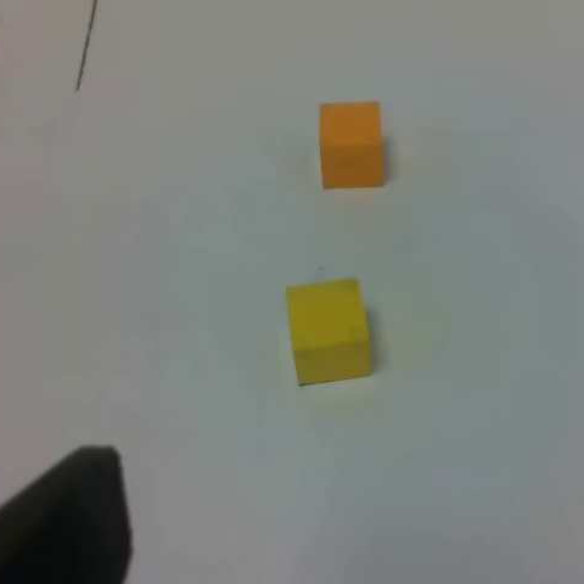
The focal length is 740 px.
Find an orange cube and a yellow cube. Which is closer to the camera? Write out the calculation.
Orange cube: pixel (349, 127), depth ≈ 47.6 cm
Yellow cube: pixel (327, 323), depth ≈ 38.5 cm
Compare the depths: 38.5 < 47.6
Answer: yellow cube
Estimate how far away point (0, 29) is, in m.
0.619
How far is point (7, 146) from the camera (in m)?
0.529
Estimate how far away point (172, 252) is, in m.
0.469
